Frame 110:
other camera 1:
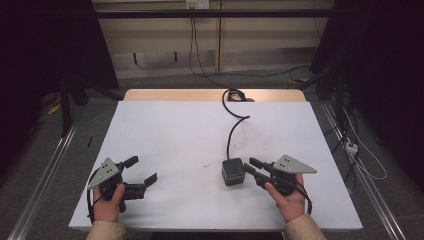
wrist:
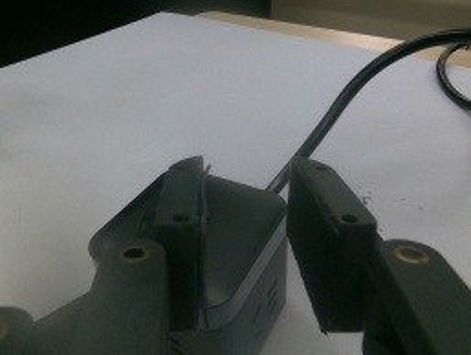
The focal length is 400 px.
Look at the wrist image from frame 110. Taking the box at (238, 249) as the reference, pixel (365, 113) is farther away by 18.7 cm.
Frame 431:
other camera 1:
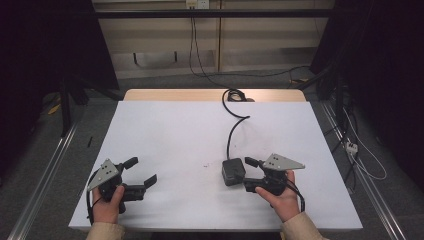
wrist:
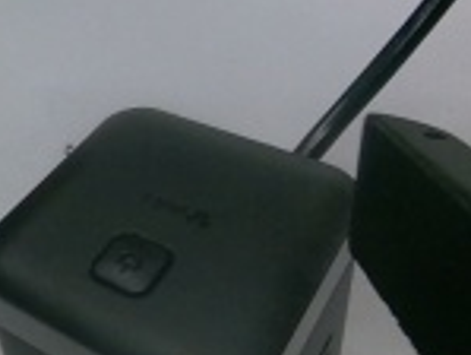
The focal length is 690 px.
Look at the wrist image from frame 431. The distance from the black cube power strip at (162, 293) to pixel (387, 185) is 4.3 cm.
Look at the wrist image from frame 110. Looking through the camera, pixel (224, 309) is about 12.4 cm away.
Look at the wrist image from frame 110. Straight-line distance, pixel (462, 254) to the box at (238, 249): 13.0 cm.
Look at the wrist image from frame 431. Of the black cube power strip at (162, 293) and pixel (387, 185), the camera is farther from the black cube power strip at (162, 293).
